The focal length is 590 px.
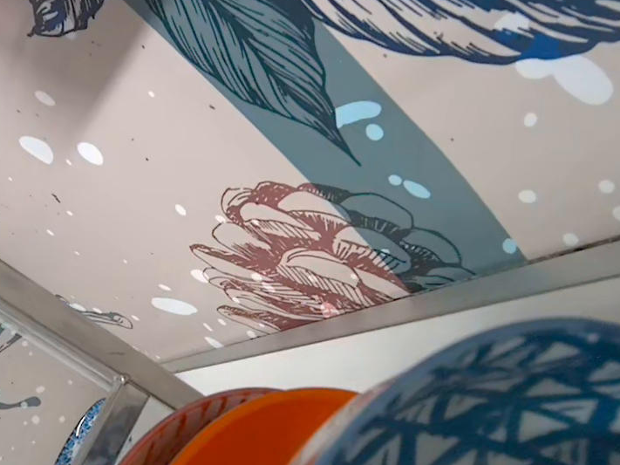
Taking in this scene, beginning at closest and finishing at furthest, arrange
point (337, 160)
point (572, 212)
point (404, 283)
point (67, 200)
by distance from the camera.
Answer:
1. point (572, 212)
2. point (337, 160)
3. point (404, 283)
4. point (67, 200)

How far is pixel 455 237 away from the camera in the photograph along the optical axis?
14.44 inches

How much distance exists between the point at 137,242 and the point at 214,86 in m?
0.223

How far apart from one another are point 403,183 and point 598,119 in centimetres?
10.3

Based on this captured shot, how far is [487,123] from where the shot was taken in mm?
307

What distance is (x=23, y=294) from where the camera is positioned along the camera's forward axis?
0.197m

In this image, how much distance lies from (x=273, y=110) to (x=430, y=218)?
11.0 cm

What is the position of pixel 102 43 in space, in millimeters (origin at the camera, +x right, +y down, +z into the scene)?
(-130, -108, 367)

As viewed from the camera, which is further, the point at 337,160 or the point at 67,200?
the point at 67,200

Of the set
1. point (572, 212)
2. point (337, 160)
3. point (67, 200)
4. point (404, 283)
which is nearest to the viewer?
point (572, 212)

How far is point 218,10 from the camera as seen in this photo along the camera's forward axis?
1.050 ft

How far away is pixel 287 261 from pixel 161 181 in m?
0.113

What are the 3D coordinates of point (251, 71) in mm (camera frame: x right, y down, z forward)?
(-35, -82, 341)

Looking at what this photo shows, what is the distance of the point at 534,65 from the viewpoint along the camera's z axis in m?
0.279

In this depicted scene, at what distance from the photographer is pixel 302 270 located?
1.509ft

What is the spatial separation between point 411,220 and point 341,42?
115 mm

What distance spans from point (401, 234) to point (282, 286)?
0.441 feet

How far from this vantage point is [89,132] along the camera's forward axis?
17.32 inches

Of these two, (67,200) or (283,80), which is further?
(67,200)

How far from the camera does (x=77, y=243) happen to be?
584 mm

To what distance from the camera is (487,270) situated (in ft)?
1.222

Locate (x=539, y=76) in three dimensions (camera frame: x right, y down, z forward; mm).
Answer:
(97, -61, 282)
